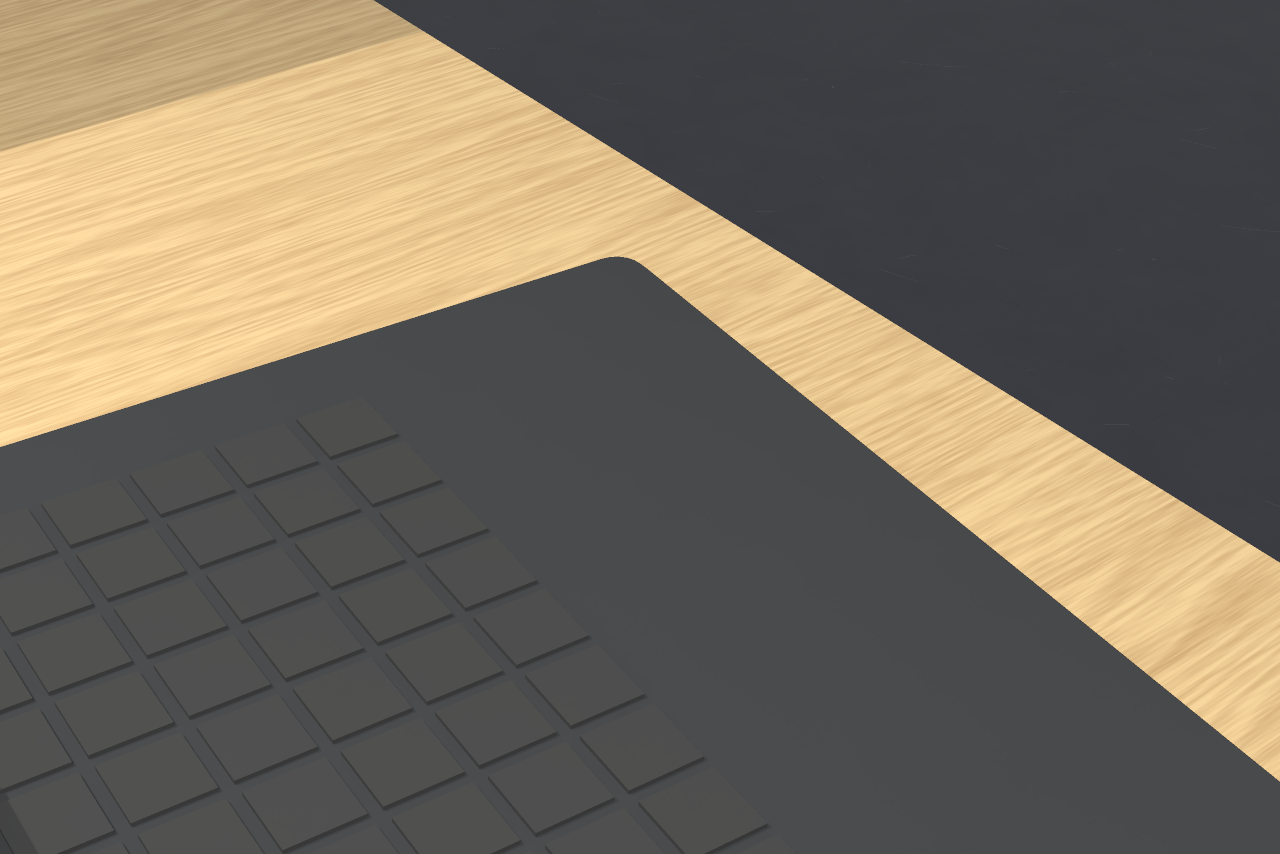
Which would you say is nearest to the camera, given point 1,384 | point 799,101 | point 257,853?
point 257,853

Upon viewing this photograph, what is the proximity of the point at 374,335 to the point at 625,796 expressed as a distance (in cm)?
15.5

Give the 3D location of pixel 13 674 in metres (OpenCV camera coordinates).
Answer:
(-0.115, 0.045, 0.385)

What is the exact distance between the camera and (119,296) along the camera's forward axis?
519 millimetres

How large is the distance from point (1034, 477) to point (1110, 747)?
0.101 meters

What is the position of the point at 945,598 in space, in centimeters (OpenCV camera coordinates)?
(6.0, 3.4, 41.4)

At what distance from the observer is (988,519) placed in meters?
0.458

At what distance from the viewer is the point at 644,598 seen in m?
0.410

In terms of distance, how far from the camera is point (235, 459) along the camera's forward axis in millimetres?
441

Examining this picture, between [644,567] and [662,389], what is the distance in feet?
0.205

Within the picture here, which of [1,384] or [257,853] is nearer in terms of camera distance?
[257,853]

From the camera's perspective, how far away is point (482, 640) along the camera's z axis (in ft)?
1.309

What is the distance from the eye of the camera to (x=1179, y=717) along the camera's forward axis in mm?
388

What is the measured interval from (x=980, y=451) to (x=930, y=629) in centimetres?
8.3

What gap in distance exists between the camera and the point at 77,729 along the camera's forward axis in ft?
1.228

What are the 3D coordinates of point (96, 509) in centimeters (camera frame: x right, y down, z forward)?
(-11.0, 1.7, 42.6)

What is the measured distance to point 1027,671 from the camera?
15.63 inches

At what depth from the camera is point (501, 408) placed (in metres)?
0.461

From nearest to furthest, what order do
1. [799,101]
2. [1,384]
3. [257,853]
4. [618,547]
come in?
1. [257,853]
2. [618,547]
3. [1,384]
4. [799,101]

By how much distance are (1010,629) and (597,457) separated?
9.6 centimetres

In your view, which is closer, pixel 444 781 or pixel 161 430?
pixel 444 781

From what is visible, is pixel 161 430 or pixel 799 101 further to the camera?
pixel 799 101

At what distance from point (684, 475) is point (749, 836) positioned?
103 mm
